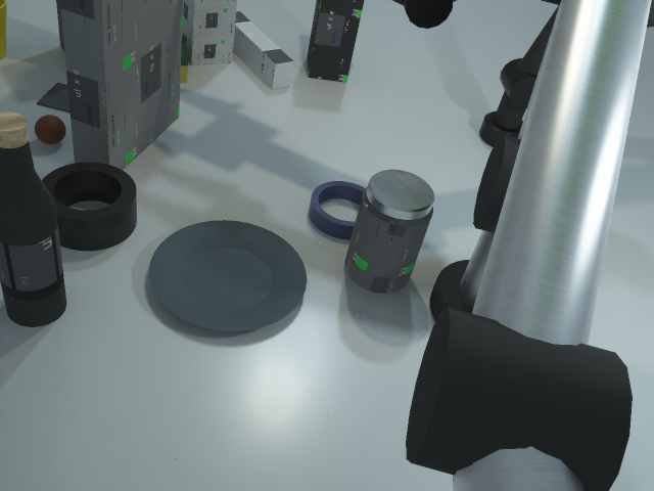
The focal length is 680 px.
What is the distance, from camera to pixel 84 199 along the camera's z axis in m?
0.865

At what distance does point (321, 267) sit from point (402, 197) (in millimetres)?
151

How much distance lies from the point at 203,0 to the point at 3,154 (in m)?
0.605

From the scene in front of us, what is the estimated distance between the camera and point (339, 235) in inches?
35.25

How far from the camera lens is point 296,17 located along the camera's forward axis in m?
1.379

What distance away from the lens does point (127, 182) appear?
2.735 feet

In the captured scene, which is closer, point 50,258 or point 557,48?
point 557,48

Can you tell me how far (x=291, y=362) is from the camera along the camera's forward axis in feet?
2.412

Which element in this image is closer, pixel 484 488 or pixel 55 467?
pixel 484 488

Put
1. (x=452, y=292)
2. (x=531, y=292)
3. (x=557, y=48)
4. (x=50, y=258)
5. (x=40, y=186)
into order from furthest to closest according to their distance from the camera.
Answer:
(x=452, y=292) > (x=50, y=258) > (x=40, y=186) > (x=557, y=48) > (x=531, y=292)

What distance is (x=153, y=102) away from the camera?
3.098ft

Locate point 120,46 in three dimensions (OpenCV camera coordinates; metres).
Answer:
(-0.245, -0.235, 0.809)

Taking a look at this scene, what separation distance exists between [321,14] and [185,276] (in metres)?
0.555

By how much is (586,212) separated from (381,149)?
2.044ft

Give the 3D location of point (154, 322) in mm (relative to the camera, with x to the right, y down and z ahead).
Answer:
(-187, 84, 743)

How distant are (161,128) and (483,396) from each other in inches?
29.08

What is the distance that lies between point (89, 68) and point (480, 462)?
64.0 centimetres

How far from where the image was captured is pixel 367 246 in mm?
791

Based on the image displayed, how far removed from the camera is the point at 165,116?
0.994m

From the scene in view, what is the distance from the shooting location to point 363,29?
1.394 m

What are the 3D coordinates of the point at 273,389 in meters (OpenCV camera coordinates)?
(-0.055, 0.148, 0.706)

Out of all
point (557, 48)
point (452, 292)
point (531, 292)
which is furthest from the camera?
point (452, 292)
